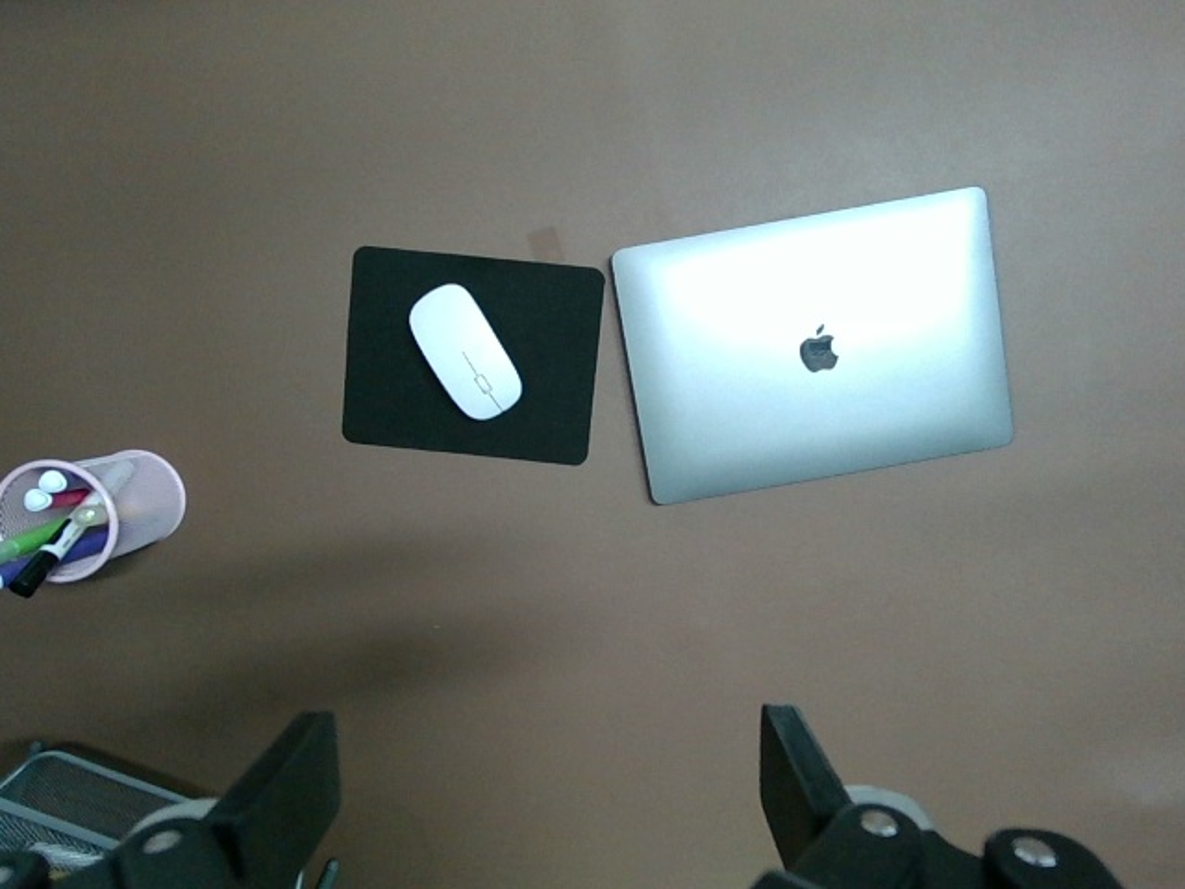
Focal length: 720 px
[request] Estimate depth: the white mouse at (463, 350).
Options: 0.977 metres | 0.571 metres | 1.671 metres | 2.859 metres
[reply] 0.571 metres
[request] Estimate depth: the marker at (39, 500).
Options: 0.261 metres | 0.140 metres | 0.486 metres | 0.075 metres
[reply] 0.486 metres
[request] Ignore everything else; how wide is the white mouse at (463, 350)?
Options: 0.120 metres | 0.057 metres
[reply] 0.057 metres
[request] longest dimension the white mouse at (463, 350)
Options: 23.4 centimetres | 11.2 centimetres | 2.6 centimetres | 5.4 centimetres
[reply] 11.2 centimetres
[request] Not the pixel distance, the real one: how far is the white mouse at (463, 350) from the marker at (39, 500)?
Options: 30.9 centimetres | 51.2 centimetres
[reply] 30.9 centimetres
